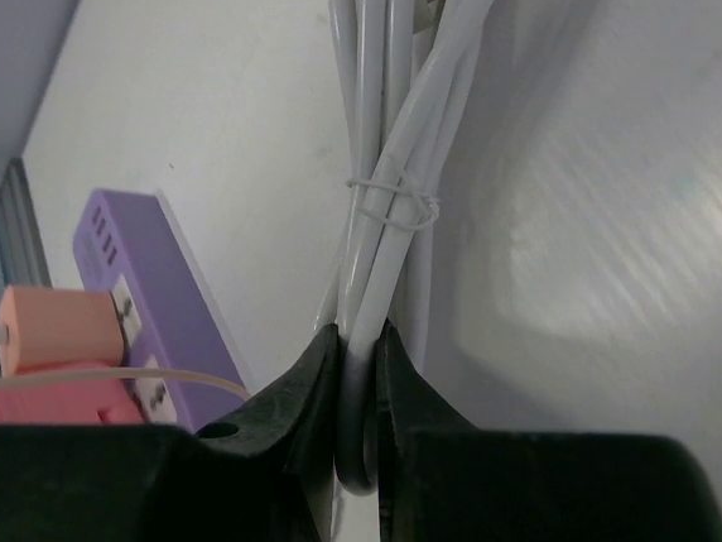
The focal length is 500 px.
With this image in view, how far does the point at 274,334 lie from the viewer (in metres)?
0.215

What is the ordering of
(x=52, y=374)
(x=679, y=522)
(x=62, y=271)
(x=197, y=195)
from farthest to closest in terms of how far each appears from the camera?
(x=62, y=271), (x=197, y=195), (x=52, y=374), (x=679, y=522)

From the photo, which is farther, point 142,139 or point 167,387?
point 142,139

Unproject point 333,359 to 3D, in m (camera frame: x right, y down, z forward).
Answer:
(-0.006, 0.021, 0.119)

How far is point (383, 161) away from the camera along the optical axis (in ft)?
0.432

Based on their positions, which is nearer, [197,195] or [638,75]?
[638,75]

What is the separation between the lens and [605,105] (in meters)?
0.130

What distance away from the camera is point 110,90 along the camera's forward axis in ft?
1.112

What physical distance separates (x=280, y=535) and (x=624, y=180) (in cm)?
11.5

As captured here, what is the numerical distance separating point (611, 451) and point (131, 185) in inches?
12.88

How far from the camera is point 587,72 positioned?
13.3 centimetres

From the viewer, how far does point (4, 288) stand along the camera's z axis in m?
0.457

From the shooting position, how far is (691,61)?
0.117 metres

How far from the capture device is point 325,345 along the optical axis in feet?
0.410

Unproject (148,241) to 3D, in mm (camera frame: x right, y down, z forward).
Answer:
(-109, -15, 259)

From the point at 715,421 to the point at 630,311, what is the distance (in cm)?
3.1

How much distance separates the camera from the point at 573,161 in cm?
13.5

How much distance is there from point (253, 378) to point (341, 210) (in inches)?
3.47

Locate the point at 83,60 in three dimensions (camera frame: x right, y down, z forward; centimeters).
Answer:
(-20.4, -15.5, 37.2)

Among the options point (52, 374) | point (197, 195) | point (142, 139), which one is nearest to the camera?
point (52, 374)

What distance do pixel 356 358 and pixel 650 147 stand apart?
0.091m

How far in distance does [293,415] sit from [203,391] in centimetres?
14.5

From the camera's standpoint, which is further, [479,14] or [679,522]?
[479,14]
